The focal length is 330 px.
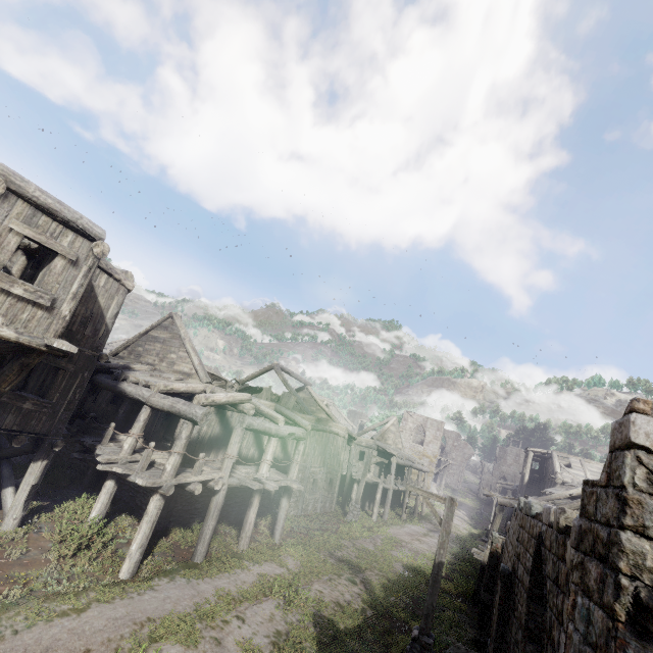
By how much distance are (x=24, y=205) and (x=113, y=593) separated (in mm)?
9377

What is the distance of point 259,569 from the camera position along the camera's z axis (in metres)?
11.6

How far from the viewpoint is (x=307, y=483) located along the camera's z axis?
820 inches

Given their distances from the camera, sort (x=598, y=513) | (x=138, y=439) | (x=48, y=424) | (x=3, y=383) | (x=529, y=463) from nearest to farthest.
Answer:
(x=598, y=513) < (x=3, y=383) < (x=48, y=424) < (x=138, y=439) < (x=529, y=463)

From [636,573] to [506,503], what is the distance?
78.5 ft

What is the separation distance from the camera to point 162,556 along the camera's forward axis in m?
10.6

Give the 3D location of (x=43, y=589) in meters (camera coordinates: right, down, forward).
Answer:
(-6.75, 6.26, 7.78)

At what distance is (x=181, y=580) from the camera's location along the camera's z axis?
952 cm

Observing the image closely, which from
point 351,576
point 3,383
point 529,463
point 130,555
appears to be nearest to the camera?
point 3,383

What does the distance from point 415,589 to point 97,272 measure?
18.3 m

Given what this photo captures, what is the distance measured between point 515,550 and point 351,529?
482 inches

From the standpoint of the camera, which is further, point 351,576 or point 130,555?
point 351,576

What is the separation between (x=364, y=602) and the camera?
11.9 m

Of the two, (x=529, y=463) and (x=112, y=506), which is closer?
(x=112, y=506)

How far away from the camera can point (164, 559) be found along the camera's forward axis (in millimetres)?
10633

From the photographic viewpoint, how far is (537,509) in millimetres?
7965

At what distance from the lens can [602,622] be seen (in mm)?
2918

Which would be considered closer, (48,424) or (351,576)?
(48,424)

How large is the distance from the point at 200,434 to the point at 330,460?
12.3 meters

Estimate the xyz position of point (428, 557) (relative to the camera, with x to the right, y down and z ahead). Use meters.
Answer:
(6.26, 14.24, 20.12)

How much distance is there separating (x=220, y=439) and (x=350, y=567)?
8.01m

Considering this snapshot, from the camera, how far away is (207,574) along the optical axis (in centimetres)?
1009

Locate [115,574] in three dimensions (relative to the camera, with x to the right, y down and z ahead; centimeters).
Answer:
(-590, 696, 914)
